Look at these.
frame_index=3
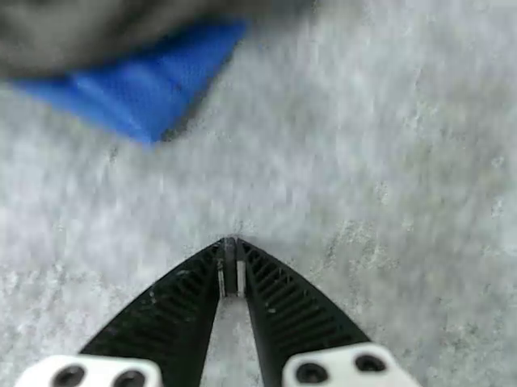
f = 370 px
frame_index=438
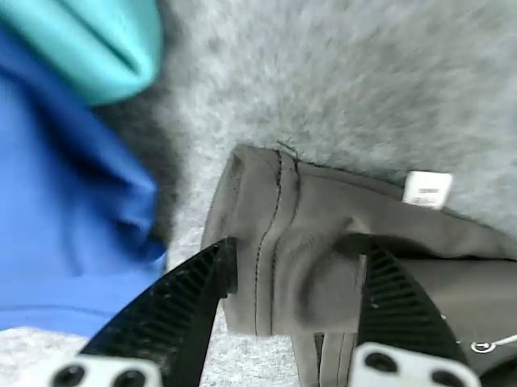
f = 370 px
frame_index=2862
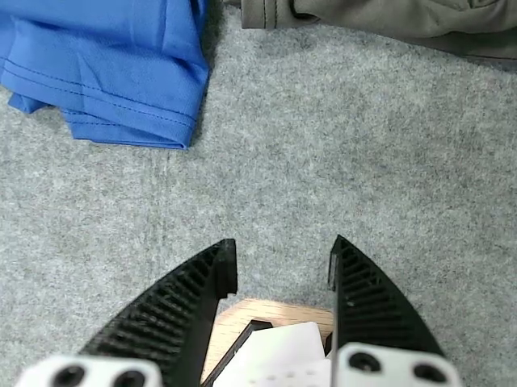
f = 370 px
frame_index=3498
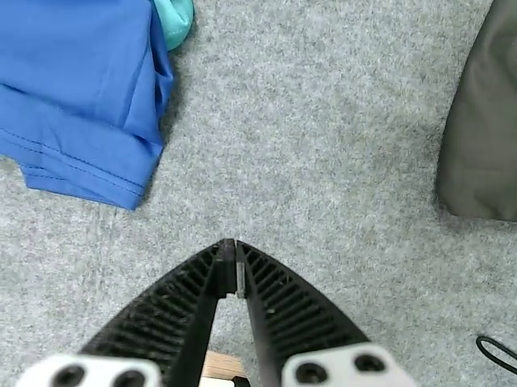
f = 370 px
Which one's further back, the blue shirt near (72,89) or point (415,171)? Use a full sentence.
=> For the blue shirt near (72,89) versus point (415,171), the deeper object is point (415,171).
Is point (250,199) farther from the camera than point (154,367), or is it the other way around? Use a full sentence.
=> Of point (250,199) and point (154,367), the more remote from the camera is point (250,199).
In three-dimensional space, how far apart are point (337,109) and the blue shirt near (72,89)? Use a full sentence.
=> The blue shirt near (72,89) lies at a distance from point (337,109) of about 16.9 cm.
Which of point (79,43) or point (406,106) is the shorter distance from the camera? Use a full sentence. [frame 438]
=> Looking at point (79,43) and point (406,106), what sits nearer the lens is point (79,43).
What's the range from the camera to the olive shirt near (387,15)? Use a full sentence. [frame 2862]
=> The distance from the camera to the olive shirt near (387,15) comes out to 20.4 cm.
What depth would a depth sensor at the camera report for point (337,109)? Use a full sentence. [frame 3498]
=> Point (337,109) sits 25.6 cm from the camera.
